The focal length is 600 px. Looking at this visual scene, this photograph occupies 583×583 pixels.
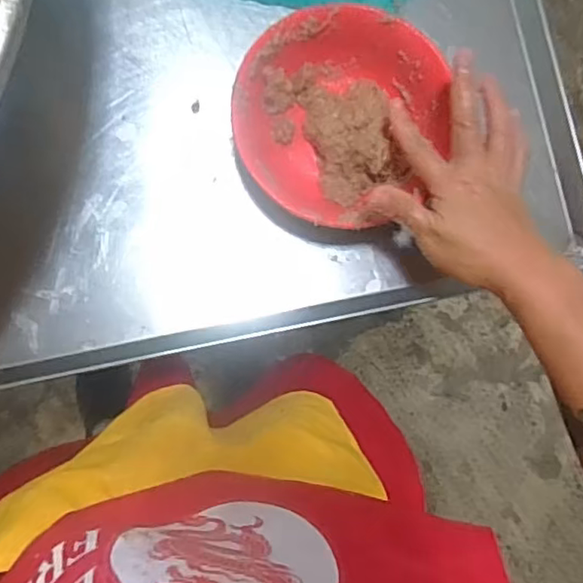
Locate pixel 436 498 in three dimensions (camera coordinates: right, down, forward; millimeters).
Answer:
(302, 431, 1271)

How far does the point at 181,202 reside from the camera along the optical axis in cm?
48.8

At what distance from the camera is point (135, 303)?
0.48m

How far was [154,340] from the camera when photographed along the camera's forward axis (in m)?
0.47

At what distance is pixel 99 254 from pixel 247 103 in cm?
16.6

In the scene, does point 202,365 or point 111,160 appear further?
point 202,365

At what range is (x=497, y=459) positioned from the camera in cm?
128.0

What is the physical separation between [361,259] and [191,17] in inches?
9.81

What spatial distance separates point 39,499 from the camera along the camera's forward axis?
0.34 meters

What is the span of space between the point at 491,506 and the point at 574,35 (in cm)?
109.7

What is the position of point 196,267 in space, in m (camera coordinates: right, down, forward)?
(-0.078, -0.020, 0.485)

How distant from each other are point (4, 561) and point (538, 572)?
1.24 meters

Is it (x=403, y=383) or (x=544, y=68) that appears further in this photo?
(x=403, y=383)

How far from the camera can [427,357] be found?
1.29 metres

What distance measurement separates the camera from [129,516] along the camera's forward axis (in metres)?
0.29

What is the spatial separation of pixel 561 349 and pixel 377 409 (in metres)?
0.23

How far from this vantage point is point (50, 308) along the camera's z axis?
0.47 m

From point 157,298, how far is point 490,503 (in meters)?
1.05

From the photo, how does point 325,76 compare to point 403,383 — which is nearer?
point 325,76

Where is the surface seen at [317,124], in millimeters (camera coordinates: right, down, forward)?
(20, -132, 473)

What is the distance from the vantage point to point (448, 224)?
408 mm
